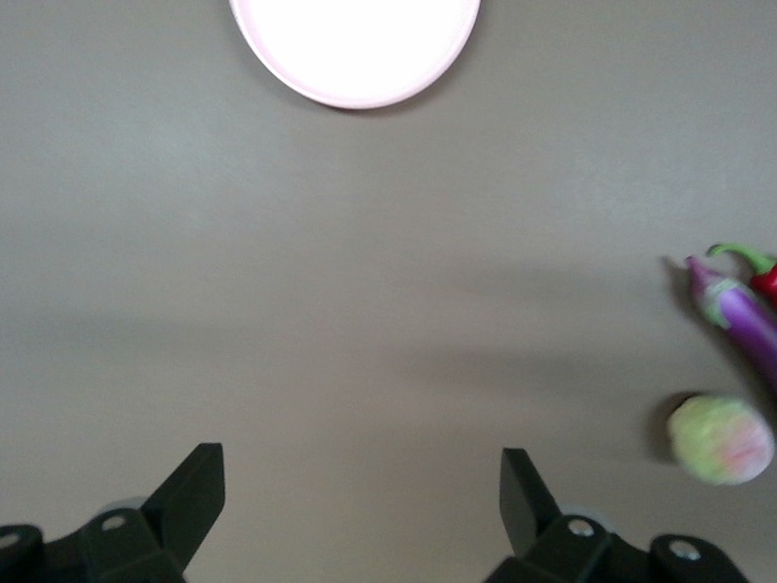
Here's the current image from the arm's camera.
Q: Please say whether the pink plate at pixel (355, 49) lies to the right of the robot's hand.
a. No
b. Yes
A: a
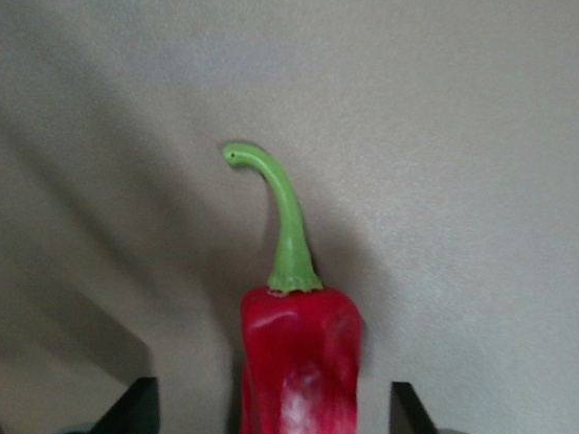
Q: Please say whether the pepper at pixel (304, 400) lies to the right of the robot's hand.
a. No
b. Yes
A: b
